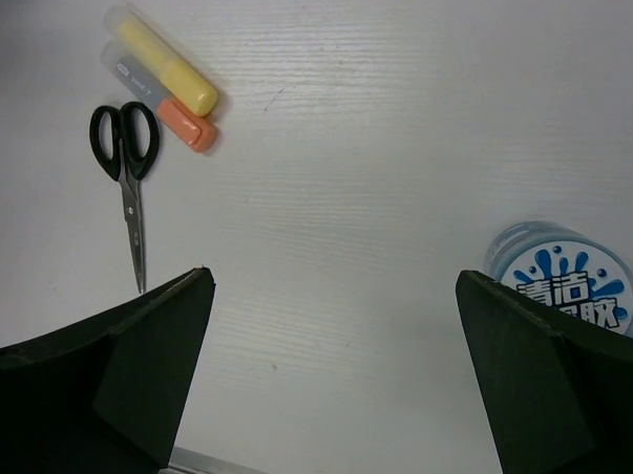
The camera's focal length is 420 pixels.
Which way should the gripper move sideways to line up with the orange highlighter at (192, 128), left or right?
left

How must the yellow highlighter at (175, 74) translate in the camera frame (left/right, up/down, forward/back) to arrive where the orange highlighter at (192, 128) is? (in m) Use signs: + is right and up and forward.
[0.012, -0.039, 0.001]

